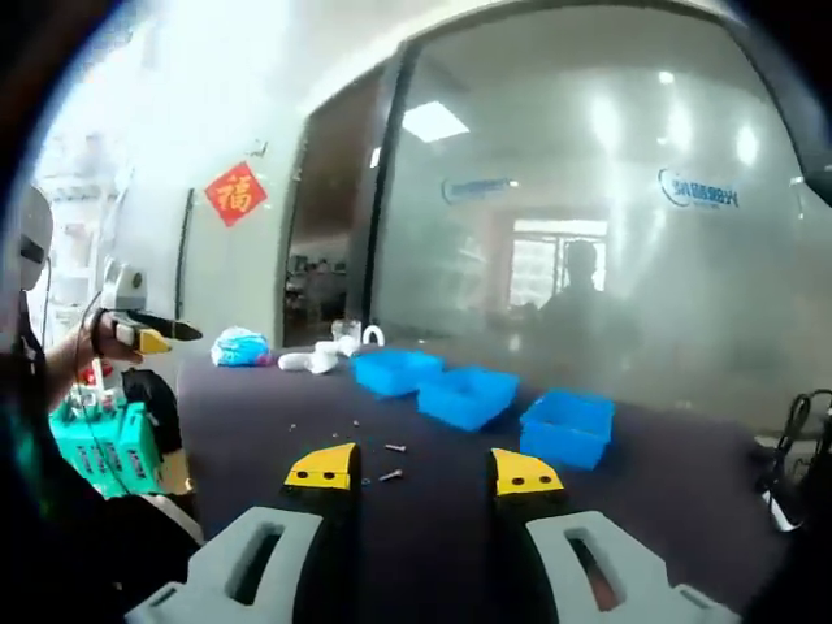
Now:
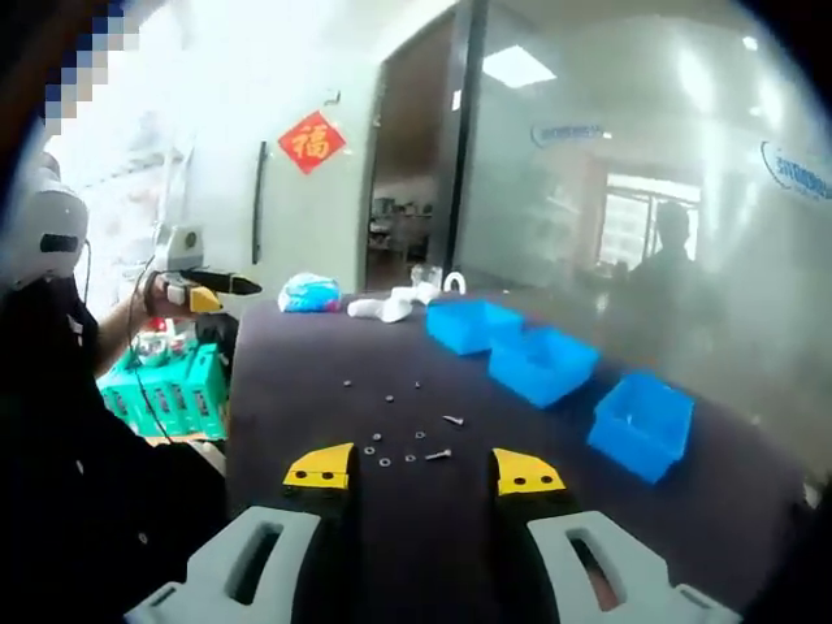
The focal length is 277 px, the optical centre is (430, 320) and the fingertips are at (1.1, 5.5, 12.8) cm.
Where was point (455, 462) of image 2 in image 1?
[406, 480]
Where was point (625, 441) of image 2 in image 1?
[556, 439]
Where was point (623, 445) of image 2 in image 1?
[554, 443]
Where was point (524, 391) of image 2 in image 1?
[454, 420]
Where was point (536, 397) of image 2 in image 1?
[466, 423]
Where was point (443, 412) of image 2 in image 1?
[385, 442]
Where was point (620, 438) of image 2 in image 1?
[550, 438]
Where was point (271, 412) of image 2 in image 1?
[227, 454]
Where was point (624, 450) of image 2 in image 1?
[557, 447]
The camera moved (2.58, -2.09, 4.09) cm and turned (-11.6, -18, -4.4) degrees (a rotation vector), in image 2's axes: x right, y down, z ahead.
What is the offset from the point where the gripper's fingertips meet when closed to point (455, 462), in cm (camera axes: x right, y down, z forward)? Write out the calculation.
Match in image 1: (406, 480)
Lens distortion: too large to triangulate
Estimated depth ≈ 23.9 cm
Right of the camera ≈ 2.4 cm
Down from the camera ≈ 13.5 cm
Offset = (right, down, depth) - fingertips = (2.4, 13.5, 23.9) - (1.1, 5.5, 12.8) = (1.3, 8.0, 11.1) cm
Would the fingertips close on that exact spot? no
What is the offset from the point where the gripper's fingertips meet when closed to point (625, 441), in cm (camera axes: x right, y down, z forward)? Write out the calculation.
Match in image 1: (556, 439)
Lens distortion: too large to triangulate
Estimated depth ≈ 22.0 cm
Right of the camera ≈ 20.9 cm
Down from the camera ≈ 12.9 cm
Offset = (right, down, depth) - fingertips = (20.9, 12.9, 22.0) - (1.1, 5.5, 12.8) = (19.8, 7.4, 9.2) cm
Would the fingertips close on that exact spot? no
